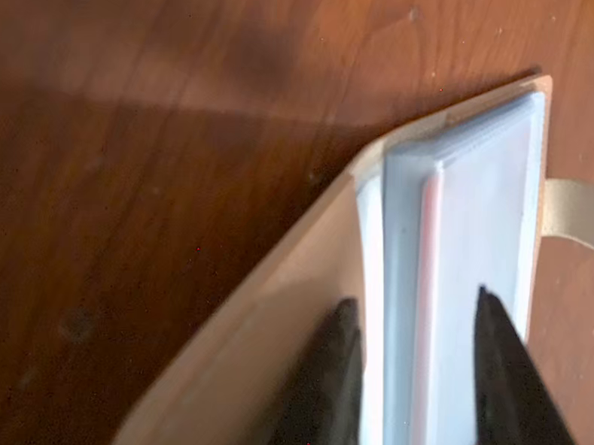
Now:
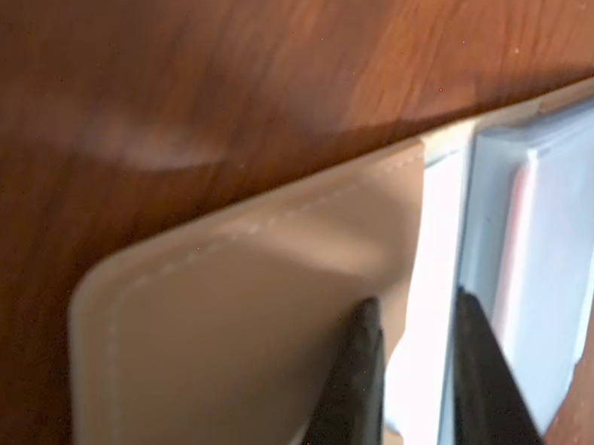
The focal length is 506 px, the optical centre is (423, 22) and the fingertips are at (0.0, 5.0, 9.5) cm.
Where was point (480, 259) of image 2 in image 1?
[400, 268]
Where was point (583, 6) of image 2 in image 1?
[499, 30]
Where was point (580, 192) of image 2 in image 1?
[493, 196]
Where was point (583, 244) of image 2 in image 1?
[504, 246]
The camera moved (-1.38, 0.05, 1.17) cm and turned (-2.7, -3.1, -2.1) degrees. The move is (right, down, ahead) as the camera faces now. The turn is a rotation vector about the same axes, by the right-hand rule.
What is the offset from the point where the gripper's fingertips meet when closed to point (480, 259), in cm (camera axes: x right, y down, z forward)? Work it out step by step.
Match in image 1: (400, 268)
Lens distortion: small
With the camera's turn undone = (400, 268) rotated by (2.7, 3.1, 2.1) degrees = (419, 238)
Shift in x = 419 − 480 = -61 px
Pixels from centre = 419 − 423 = -4 px
Depth = (focal length × move right − pixels from centre × move ahead) / shift = (506 × (-1.38) − (-4) × 1.17) / (-61) = (-698.28 − (-4.68)) / (-61) = -693.6 / (-61) = 11.4 cm
Right of the camera ≈ 1.3 cm
Down from the camera ≈ 5.0 cm
Offset = (right, down, depth) − fingertips = (1.3, 5.0, 11.4) − (0.0, 5.0, 9.5) = (1.3, 0.0, 1.9) cm
Between the fingers? no
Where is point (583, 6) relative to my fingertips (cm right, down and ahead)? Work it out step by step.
Match in image 1: (499, 30)
Lens distortion: small
With the camera's turn undone = (499, 30) rotated by (2.7, 3.1, 2.1) degrees = (527, 9)
Shift in x = 527 − 583 = -56 px
Pixels from centre = 527 − 423 = 104 px
Depth = (focal length × move right − pixels from centre × move ahead) / shift = (506 × (-1.38) − 104 × 1.17) / (-56) = (-698.28 − 121.68) / (-56) = -819.96 / (-56) = 14.6 cm
Right of the camera = (x − centre x) × depth / focal length = (583 − 423) × 14.6 / 506 = 4.6 cm
Down from the camera = (y − centre y) × depth / focal length = (6 − 22) × 14.6 / 506 = -0.5 cm
Offset = (right, down, depth) − fingertips = (4.6, -0.5, 14.6) − (0.0, 5.0, 9.5) = (4.6, -5.5, 5.1) cm
Between the fingers? no
